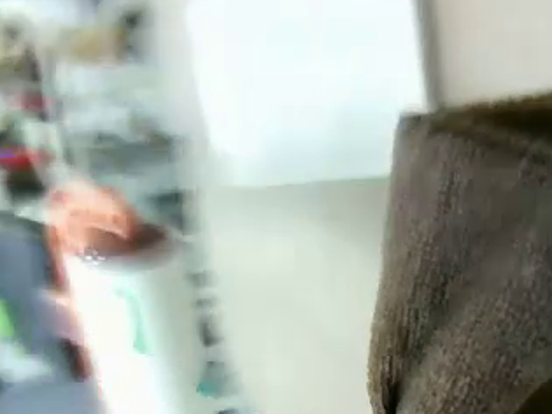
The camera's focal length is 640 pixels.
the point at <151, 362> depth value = 9 inches.
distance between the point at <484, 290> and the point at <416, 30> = 9 inches.
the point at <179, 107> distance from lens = 29 inches.
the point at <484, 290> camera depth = 4 inches.
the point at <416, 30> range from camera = 12 inches.
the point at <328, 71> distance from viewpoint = 12 inches.
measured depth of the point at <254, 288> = 25 inches.
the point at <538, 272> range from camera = 4 inches.
